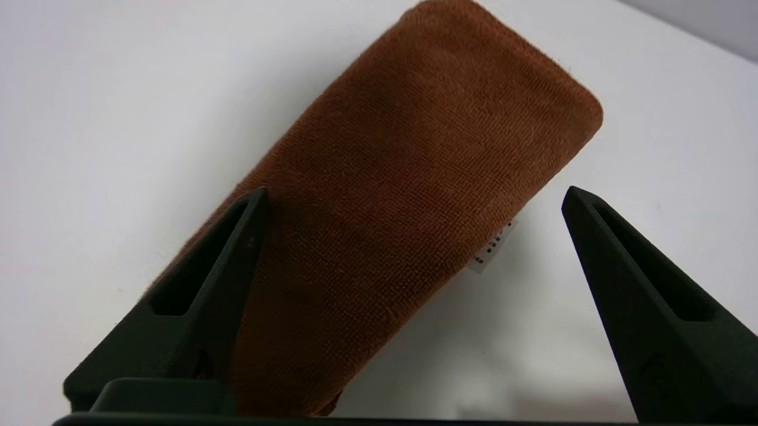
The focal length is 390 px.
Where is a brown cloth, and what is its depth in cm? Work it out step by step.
Pixel: (419, 152)
Opposite edges: (288, 131), (445, 282)
Size in pixels = √((445 - 288)² + (282 - 131)²) = 218 px
True size ≈ 7.7 cm
Distance from the camera = focal length × true size / size in pixels = 390 × 7.7 / 218 = 13.8 cm
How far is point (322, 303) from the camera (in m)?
0.13
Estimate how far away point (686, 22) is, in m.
0.22
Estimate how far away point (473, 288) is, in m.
0.17
